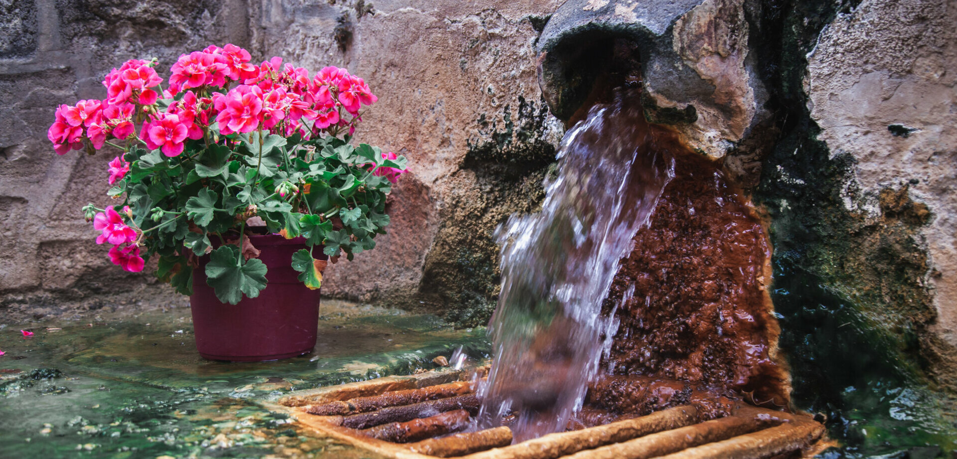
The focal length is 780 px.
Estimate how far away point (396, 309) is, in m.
1.23
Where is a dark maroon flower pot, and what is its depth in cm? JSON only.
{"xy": [259, 314], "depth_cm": 92.0}
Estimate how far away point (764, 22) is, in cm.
84.3
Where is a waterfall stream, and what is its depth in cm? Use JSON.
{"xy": [570, 270], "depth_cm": 97.7}
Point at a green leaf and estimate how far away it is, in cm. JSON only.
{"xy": [235, 275], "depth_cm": 84.5}
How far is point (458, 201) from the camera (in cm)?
115.2
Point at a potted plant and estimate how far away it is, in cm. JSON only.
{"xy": [235, 188], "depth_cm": 87.7}
